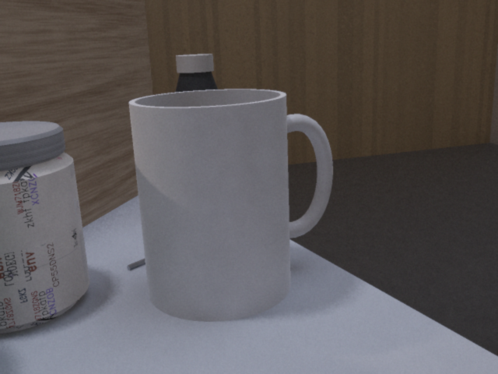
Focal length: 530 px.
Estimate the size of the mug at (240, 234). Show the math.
Physical span ≈ 13.7 cm
Endpoints: (226, 90), (249, 315)
Span in pixels = √((249 − 226)² + (315 − 90)²) = 226 px
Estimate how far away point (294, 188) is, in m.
3.658
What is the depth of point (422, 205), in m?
3.185
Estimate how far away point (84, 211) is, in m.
0.438
